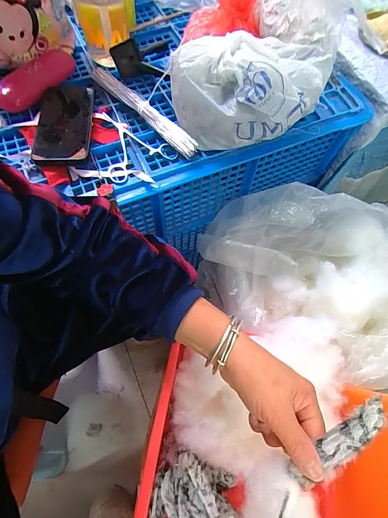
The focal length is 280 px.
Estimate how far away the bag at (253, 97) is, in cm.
42.3
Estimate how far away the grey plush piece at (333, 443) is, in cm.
25.1
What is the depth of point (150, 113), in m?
0.459
